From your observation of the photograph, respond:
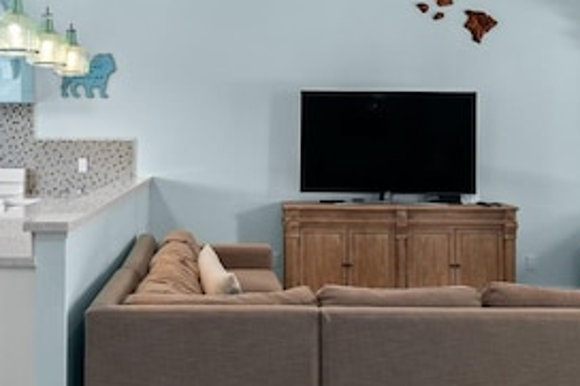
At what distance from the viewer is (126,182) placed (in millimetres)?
6147

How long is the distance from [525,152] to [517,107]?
37 cm

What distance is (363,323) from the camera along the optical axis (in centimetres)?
331

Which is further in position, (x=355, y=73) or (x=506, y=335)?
(x=355, y=73)

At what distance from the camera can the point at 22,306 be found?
10.4 feet

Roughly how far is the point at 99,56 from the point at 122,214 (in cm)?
215

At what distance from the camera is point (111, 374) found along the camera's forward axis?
10.6 ft

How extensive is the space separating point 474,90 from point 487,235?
3.95 ft

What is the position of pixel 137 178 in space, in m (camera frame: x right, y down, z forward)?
(-1.23, -0.12, 6.66)

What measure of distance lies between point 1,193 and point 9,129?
529mm

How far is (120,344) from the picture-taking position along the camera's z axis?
3.23 metres

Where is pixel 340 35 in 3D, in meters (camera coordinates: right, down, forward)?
(0.40, -1.28, 6.73)

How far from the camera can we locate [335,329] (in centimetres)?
330

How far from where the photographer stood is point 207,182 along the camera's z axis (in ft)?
22.1

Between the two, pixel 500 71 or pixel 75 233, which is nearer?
pixel 75 233

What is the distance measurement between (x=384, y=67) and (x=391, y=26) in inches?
13.1

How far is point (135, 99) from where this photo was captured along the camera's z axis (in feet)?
21.9

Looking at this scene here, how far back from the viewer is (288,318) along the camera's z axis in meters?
3.29

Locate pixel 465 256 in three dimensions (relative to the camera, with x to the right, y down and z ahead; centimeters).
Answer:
(131, 47, 645)

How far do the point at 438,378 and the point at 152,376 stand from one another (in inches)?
43.1

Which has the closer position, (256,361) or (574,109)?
(256,361)
